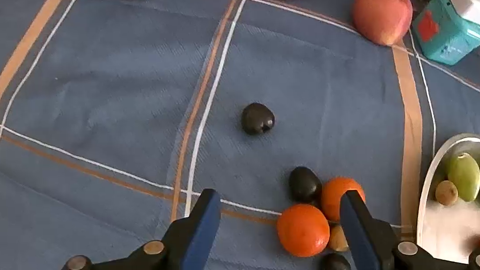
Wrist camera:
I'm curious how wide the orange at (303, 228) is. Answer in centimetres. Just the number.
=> 3.4
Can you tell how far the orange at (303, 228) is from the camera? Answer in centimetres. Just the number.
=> 17.1
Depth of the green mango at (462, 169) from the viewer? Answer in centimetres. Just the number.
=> 23.1
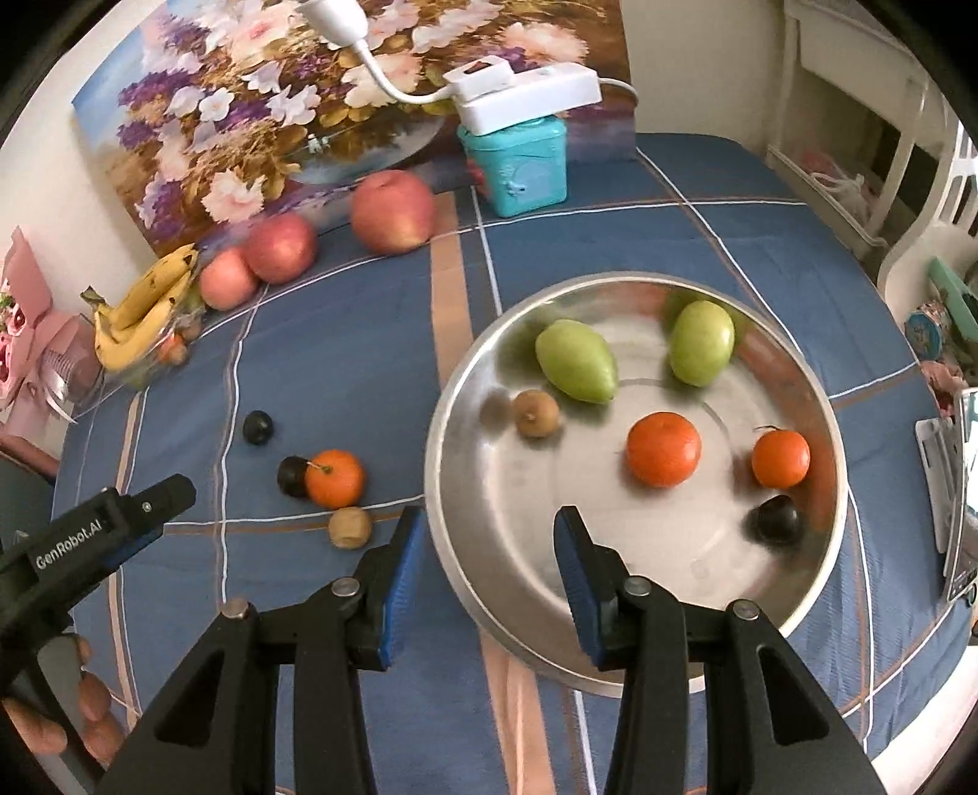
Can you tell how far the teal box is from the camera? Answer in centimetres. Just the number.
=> 24.2
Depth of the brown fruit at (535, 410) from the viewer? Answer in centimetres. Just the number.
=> 19.0
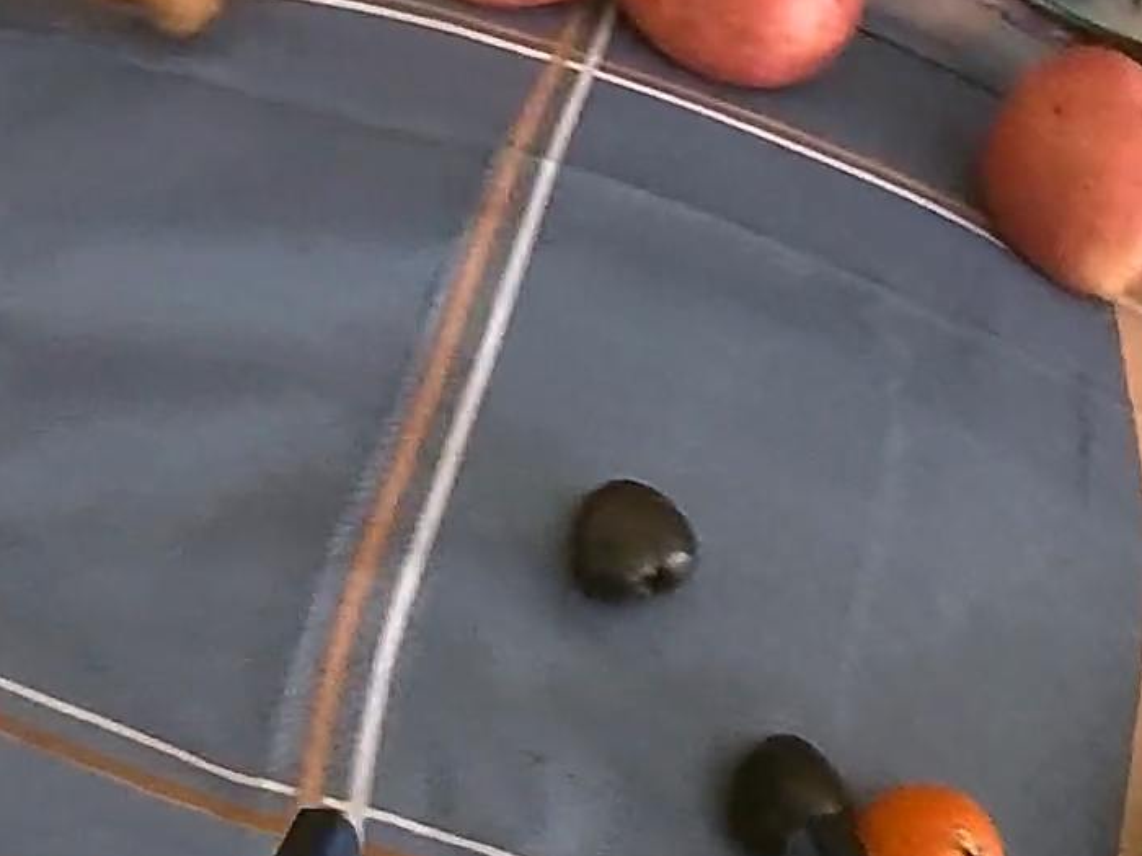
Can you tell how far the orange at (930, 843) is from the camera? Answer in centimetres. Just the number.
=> 18.2
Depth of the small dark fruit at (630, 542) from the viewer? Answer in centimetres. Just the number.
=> 20.1
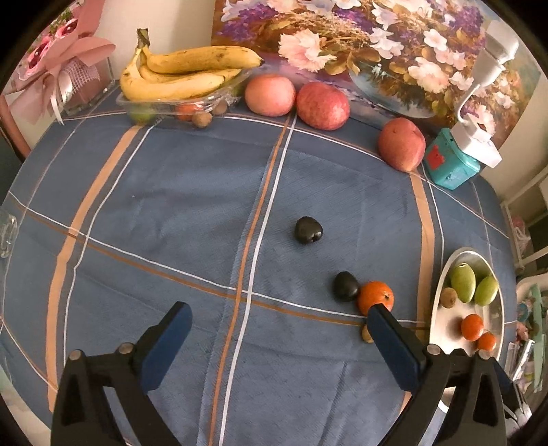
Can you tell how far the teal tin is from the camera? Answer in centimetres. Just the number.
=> 23.2
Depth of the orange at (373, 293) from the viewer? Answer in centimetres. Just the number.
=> 16.6
